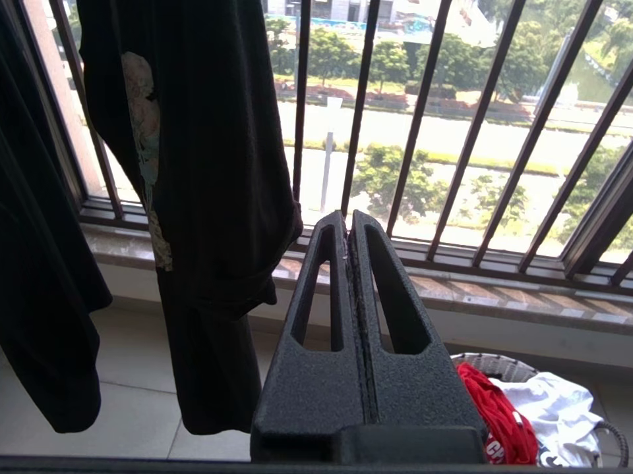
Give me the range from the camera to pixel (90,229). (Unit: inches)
Approx. 53.0 inches.
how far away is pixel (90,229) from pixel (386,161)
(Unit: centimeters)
Approx. 93.9 centimeters.
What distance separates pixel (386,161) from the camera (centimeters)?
Approx. 110.4 centimeters.
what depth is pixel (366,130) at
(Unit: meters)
Approx. 1.051 meters.
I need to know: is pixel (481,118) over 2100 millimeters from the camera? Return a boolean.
False
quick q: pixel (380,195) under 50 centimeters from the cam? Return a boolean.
False
